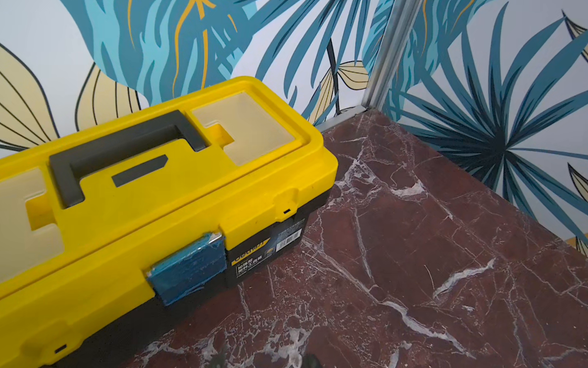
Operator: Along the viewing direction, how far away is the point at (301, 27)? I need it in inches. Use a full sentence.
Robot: The point at (301, 27) appears at a camera distance of 18.1 in.
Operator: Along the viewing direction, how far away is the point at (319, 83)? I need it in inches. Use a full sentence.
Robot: The point at (319, 83) appears at a camera distance of 22.2 in.
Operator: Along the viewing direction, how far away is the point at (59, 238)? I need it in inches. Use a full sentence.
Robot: The point at (59, 238) appears at a camera distance of 7.2 in.
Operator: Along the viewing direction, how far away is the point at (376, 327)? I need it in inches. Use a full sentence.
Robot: The point at (376, 327) appears at a camera distance of 14.0 in.
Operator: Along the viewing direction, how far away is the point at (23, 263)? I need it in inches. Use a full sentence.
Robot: The point at (23, 263) appears at a camera distance of 6.6 in.
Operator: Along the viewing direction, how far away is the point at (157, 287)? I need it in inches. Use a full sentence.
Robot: The point at (157, 287) appears at a camera distance of 8.3 in.
